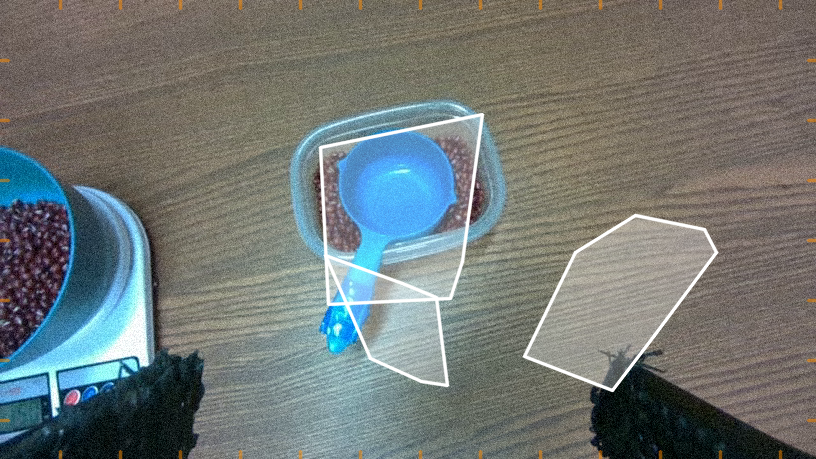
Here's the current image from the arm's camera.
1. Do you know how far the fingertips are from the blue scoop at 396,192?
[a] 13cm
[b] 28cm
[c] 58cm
b
